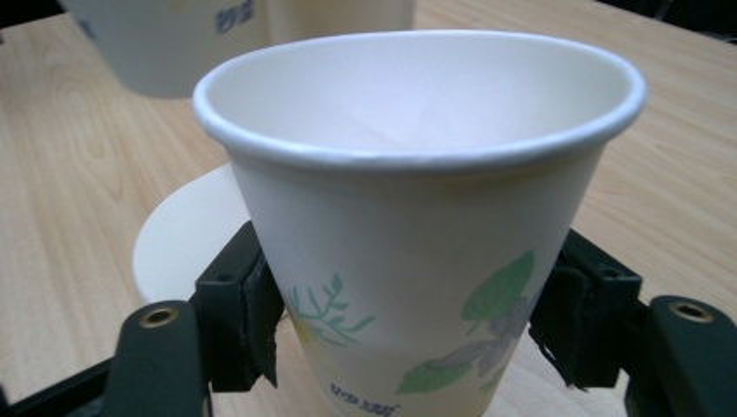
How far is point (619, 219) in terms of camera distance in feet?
0.677

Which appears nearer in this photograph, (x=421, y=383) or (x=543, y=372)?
(x=421, y=383)

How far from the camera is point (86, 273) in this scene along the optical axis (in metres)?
0.190

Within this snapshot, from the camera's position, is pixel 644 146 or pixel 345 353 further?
pixel 644 146

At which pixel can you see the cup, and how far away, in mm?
[418, 216], 42 mm

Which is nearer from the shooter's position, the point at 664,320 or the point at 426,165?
the point at 426,165

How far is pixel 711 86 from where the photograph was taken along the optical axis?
28.8 centimetres

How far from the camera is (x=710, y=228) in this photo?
0.201 meters

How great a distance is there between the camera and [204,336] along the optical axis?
6.4 centimetres

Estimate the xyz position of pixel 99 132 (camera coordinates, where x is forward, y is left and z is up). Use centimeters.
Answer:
(26.5, 18.9, 5.4)

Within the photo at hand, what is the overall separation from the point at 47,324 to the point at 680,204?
33.3 centimetres

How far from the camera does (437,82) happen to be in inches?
3.27

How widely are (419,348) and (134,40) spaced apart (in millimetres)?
105

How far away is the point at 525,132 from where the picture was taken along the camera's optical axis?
73 mm

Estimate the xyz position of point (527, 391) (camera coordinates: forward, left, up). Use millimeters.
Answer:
(150, -64, -73)

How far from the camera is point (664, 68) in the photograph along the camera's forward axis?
0.307 meters
